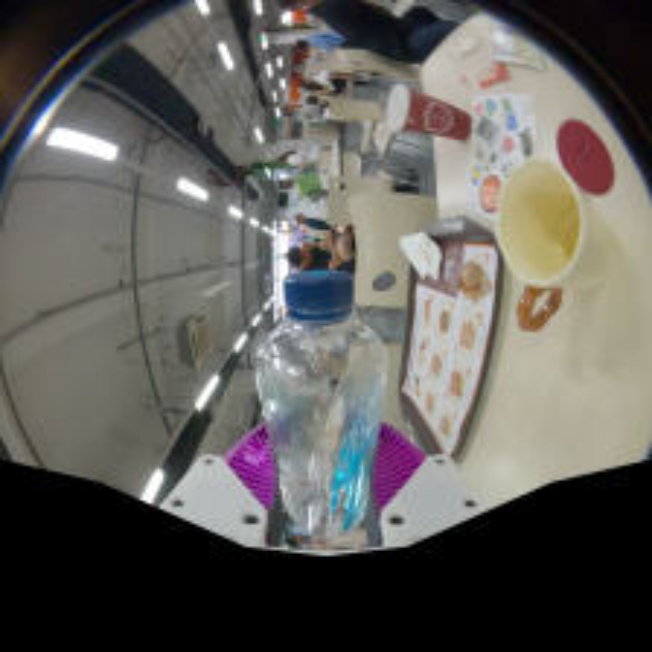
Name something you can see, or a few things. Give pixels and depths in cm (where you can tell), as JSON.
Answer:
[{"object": "clear plastic water bottle", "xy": [315, 394]}, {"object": "white table", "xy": [496, 365], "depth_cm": 28.3}, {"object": "red-and-white cup", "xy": [440, 117]}, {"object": "patterned paper mat", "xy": [449, 336], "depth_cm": 39.8}, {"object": "printed round plate", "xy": [586, 158]}, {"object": "yellow cup", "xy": [548, 222]}]

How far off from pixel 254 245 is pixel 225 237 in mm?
1317

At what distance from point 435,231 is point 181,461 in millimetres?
4273

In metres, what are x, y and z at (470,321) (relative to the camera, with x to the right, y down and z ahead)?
(0.214, -0.004, 0.339)

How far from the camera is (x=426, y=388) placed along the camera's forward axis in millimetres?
483

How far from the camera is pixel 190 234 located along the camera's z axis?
4.490 meters

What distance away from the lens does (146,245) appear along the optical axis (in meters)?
3.099

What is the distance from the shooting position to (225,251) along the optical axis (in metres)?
6.686

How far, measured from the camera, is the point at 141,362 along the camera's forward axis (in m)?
3.287

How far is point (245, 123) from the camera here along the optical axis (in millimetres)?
5274

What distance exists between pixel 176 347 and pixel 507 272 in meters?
5.207

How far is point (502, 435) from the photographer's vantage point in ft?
0.820

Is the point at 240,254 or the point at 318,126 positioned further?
the point at 240,254

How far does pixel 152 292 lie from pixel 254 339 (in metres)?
4.689

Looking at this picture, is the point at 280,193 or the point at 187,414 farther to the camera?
the point at 280,193

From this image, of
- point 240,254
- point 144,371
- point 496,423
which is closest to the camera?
point 496,423

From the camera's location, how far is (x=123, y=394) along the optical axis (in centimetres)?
273.8

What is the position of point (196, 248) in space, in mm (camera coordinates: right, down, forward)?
(-2850, -1646, 4833)
